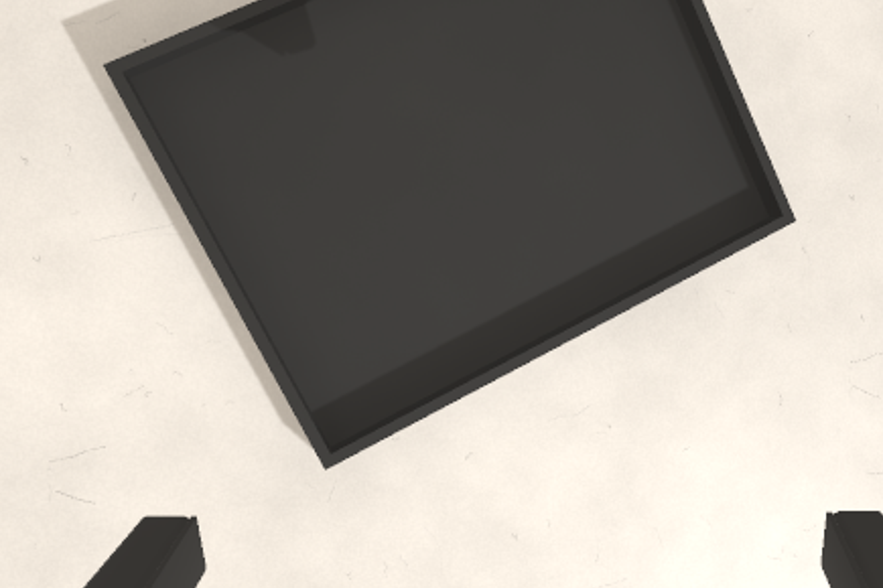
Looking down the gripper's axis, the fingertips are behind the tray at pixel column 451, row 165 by 0.103 m.
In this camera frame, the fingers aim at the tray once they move up.
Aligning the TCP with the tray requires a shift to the left.
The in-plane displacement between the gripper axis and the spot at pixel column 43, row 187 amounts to 0.114 m to the left and 0.041 m up.
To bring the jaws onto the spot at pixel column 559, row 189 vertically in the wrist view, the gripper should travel 0.034 m up.
